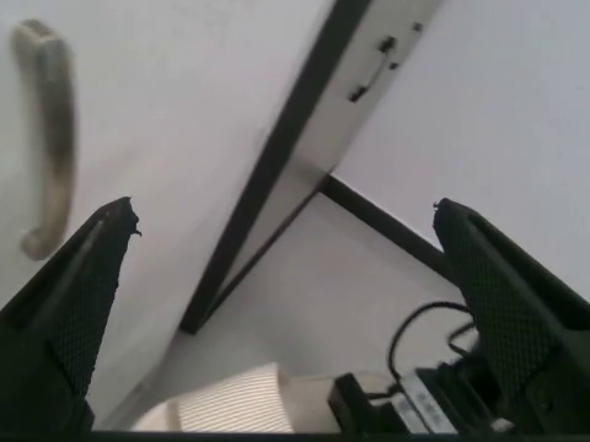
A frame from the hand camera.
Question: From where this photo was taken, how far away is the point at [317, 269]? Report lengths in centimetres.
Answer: Maybe 109.3 centimetres.

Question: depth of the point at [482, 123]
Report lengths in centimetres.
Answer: 98.7 centimetres or so.

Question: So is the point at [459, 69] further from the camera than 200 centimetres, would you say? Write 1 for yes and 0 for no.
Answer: 0

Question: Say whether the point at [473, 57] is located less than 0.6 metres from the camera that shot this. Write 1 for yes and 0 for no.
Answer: 0

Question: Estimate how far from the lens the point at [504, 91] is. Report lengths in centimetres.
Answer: It's roughly 94.1 centimetres from the lens.

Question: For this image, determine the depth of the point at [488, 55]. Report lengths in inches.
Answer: Somewhere near 36.7 inches.

